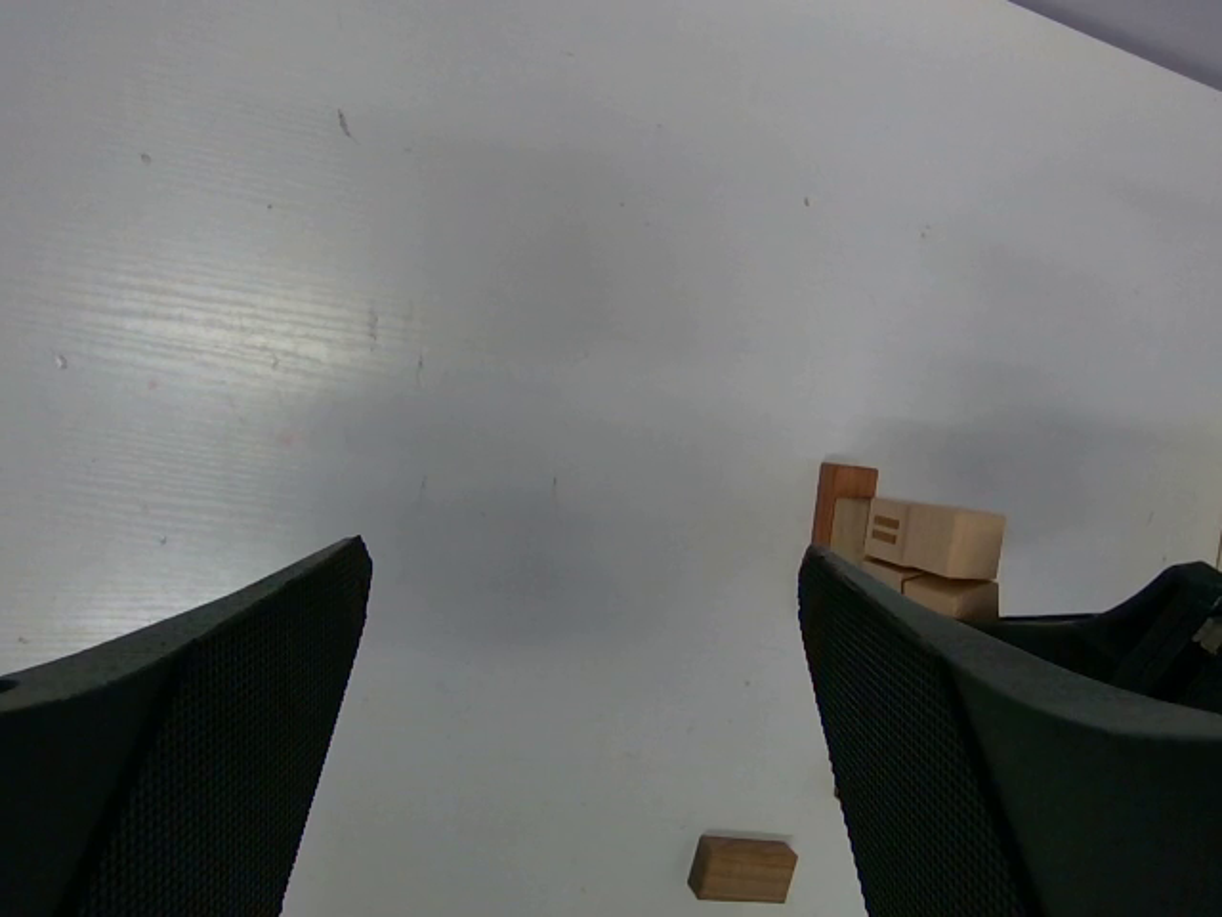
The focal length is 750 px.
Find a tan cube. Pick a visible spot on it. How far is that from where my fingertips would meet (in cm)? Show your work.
Where the fingertips would meet: at (578, 552), depth ≈ 14.9 cm
Tan cube: at (951, 543), depth ≈ 33.1 cm
Forward = object depth - fingertip depth = 33.1 - 14.9 = 18.2 cm
Right of the fingertips ≈ 15.9 cm
Down from the fingertips ≈ 1.8 cm
Distance = √(forward² + right² + down²) = √(18.2² + 15.9² + 1.8²) = 24.2 cm
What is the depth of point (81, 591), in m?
0.311
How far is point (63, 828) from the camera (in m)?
0.068
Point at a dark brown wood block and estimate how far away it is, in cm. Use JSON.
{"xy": [732, 868], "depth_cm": 41.7}
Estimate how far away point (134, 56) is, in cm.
29.8
